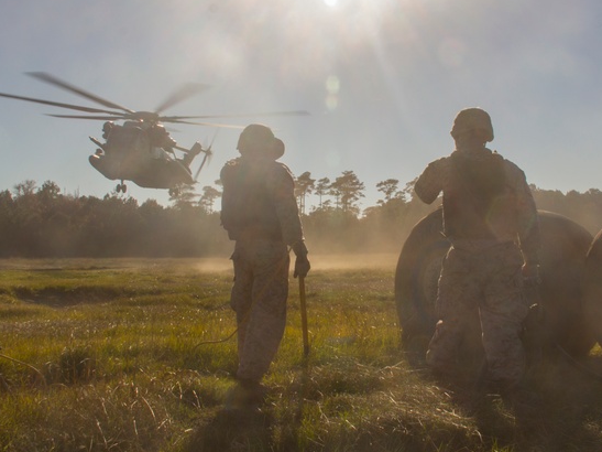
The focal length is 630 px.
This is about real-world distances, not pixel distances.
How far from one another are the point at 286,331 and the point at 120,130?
11644mm

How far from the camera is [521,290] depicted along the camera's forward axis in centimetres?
569

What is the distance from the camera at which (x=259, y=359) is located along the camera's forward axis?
5.90m

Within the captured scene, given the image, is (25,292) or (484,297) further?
(25,292)

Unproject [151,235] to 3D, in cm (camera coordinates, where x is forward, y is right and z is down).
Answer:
(7362, -1710, 100)

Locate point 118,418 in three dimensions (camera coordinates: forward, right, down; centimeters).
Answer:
(462, -128, 135)

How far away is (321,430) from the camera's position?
4474 millimetres

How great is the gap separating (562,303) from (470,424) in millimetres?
2663

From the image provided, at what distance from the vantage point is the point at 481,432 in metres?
4.24

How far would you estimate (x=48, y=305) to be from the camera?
60.5 ft

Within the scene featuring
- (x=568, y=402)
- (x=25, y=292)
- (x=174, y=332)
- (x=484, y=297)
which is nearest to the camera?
(x=568, y=402)

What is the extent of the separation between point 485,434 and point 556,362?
2716 mm

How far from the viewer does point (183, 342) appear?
7.92 metres

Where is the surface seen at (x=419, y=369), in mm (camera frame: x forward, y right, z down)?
(6271, 1185, 1419)

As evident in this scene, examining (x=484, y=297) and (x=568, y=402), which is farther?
(x=484, y=297)

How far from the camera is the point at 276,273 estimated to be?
620 cm

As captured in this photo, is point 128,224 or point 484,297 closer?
point 484,297

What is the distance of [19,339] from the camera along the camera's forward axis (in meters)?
8.98

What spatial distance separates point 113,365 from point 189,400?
1.66 meters

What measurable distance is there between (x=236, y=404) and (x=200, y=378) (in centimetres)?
87

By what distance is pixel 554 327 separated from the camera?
6.44 meters

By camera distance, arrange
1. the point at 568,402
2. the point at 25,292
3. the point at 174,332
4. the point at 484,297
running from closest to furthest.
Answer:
the point at 568,402, the point at 484,297, the point at 174,332, the point at 25,292

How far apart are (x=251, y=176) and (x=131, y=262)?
45.6 m
